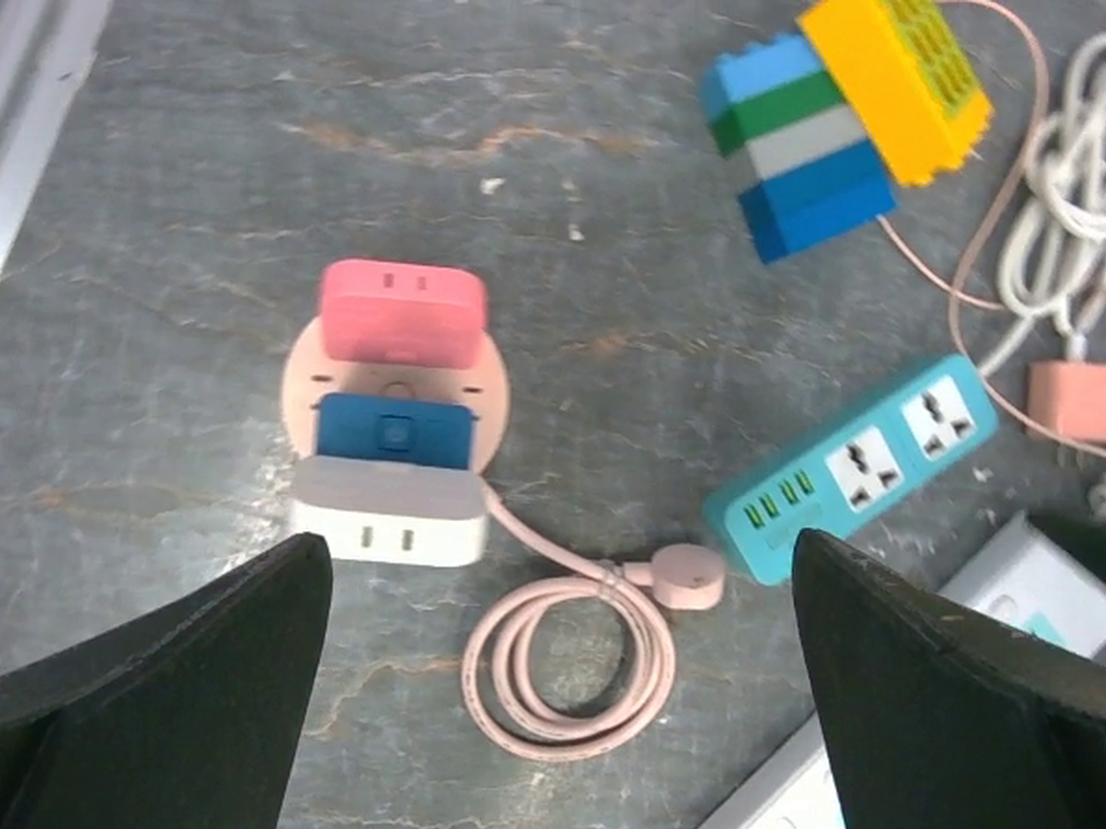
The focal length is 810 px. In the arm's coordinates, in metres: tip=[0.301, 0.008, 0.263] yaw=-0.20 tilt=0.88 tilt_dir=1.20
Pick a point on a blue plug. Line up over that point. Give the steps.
Blue plug: pixel (395, 428)
Where the gripper would land: (488, 497)
Gap right in the image ≈ -0.031 m
Gap up in the image ≈ 0.024 m
Image right, in the arm's axes = (cos(yaw), sin(yaw)) = (cos(-0.20), sin(-0.20)) = (0.980, -0.199)
Image up, in the arm's axes = (-sin(yaw), cos(yaw)) = (0.199, 0.980)
Move = gap right · image right + gap up · image up = -0.031 · (0.980, -0.199) + 0.024 · (0.199, 0.980) = (-0.026, 0.030) m
New position = tip + move = (0.301, 0.008) + (-0.026, 0.030) = (0.275, 0.038) m
Length of the move = √((-0.026)² + 0.030²) = 0.040 m
Already lined up (within 0.02 m)? 0.040 ≥ 0.02, so no
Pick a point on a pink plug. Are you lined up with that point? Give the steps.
Pink plug: pixel (402, 311)
Where the gripper would land: (488, 497)
Gap right in the image ≈ -0.028 m
Gap up in the image ≈ 0.070 m
Image right, in the arm's axes = (cos(yaw), sin(yaw)) = (cos(-0.20), sin(-0.20)) = (0.980, -0.199)
Image up, in the arm's axes = (-sin(yaw), cos(yaw)) = (0.199, 0.980)
Move = gap right · image right + gap up · image up = -0.028 · (0.980, -0.199) + 0.070 · (0.199, 0.980) = (-0.014, 0.074) m
New position = tip + move = (0.301, 0.008) + (-0.014, 0.074) = (0.287, 0.082) m
Length of the move = √((-0.014)² + 0.074²) = 0.075 m
Lined up (within 0.02 m)? 0.075 ≥ 0.02, so no
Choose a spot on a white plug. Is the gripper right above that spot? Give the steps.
White plug: pixel (387, 517)
Where the gripper would land: (488, 497)
Gap right in the image ≈ -0.034 m
Gap up in the image ≈ -0.004 m
Image right, in the arm's axes = (cos(yaw), sin(yaw)) = (cos(-0.20), sin(-0.20)) = (0.980, -0.199)
Image up, in the arm's axes = (-sin(yaw), cos(yaw)) = (0.199, 0.980)
Move = gap right · image right + gap up · image up = -0.034 · (0.980, -0.199) + (-0.004) · (0.199, 0.980) = (-0.034, 0.003) m
New position = tip + move = (0.301, 0.008) + (-0.034, 0.003) = (0.267, 0.011) m
Length of the move = √((-0.034)² + 0.003²) = 0.034 m
Lined up (within 0.02 m)? 0.034 ≥ 0.02, so no
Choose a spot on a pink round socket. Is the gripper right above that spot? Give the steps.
Pink round socket: pixel (484, 387)
Where the gripper would land: (488, 497)
Gap right in the image ≈ 0.008 m
Gap up in the image ≈ 0.043 m
Image right, in the arm's axes = (cos(yaw), sin(yaw)) = (cos(-0.20), sin(-0.20)) = (0.980, -0.199)
Image up, in the arm's axes = (-sin(yaw), cos(yaw)) = (0.199, 0.980)
Move = gap right · image right + gap up · image up = 0.008 · (0.980, -0.199) + 0.043 · (0.199, 0.980) = (0.016, 0.041) m
New position = tip + move = (0.301, 0.008) + (0.016, 0.041) = (0.317, 0.049) m
Length of the move = √(0.016² + 0.041²) = 0.044 m
Lined up (within 0.02 m)? 0.044 ≥ 0.02, so no
